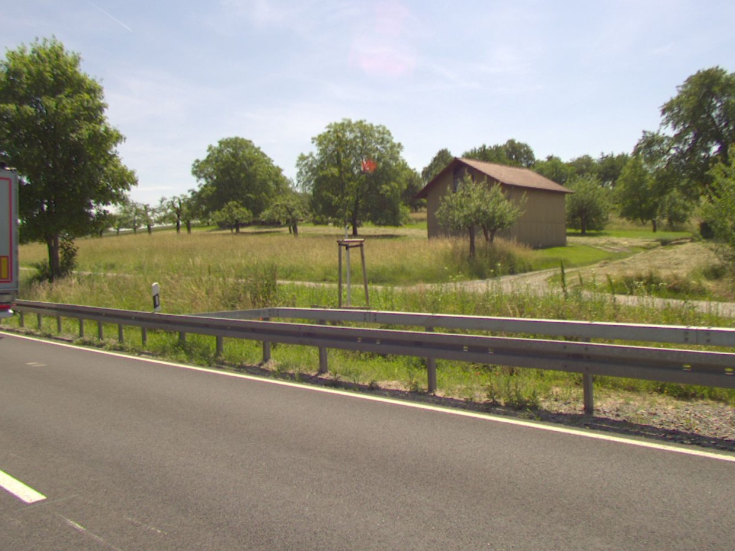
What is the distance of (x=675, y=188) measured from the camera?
56374 mm

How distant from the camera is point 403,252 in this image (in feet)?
84.6

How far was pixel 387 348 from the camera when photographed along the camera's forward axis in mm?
7656

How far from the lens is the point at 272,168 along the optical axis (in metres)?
79.0

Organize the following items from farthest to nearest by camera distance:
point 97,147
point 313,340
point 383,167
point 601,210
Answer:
1. point 601,210
2. point 383,167
3. point 97,147
4. point 313,340

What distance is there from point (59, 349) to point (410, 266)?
15828 millimetres

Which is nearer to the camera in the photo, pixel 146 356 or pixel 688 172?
pixel 146 356

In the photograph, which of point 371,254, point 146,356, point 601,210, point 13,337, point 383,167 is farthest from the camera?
point 601,210

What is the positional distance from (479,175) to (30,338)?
34.4 m

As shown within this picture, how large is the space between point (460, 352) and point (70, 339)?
1071cm

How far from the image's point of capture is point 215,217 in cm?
6522

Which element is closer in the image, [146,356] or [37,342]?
[146,356]

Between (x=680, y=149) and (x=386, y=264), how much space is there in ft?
143

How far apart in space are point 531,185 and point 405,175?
1982cm

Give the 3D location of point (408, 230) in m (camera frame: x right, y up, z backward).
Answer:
(5.48, 5.84, -78.54)

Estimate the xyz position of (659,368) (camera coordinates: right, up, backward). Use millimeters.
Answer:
(2724, -837, -5633)

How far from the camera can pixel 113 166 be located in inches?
1028

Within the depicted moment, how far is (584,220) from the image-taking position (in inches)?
2570

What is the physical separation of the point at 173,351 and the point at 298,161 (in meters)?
53.1

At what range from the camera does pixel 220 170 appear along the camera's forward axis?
241 ft

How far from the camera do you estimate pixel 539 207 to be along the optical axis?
45.8 meters

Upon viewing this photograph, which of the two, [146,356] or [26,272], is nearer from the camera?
[146,356]

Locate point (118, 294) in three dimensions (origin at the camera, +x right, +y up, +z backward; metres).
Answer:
(-7.52, -0.57, -17.66)
